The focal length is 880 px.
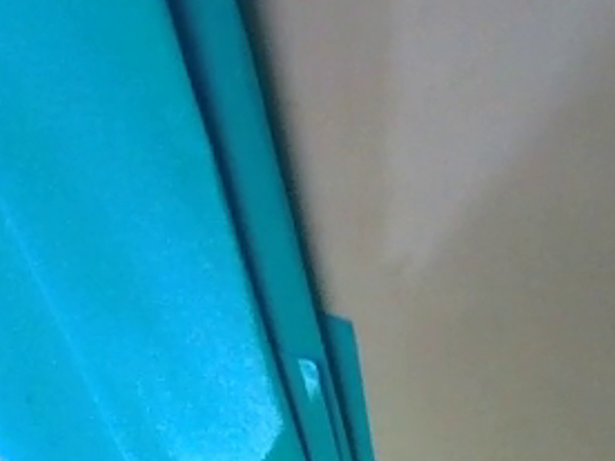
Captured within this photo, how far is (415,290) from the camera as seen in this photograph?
0.214 feet

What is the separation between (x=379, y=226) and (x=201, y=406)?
3.2 centimetres

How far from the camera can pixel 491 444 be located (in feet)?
0.213

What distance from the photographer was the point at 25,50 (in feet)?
0.281

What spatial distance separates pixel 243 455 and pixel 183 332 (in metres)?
0.013

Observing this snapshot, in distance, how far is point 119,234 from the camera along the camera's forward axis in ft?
0.284

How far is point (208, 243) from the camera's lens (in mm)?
77

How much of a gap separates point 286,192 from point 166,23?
1.7cm

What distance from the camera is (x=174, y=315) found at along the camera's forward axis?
0.277 ft

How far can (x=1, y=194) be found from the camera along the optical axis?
0.327 feet

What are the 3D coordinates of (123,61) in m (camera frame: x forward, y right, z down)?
(0.076, -0.016, -0.015)

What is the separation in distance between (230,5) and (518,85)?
0.075 feet

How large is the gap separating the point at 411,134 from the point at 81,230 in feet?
0.141

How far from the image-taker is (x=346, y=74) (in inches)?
2.49

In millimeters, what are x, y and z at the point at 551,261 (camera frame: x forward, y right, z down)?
(57, 15, 2)

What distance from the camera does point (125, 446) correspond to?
10.0cm

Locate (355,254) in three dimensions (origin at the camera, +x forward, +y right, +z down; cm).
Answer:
(6.8, 0.4, 0.2)
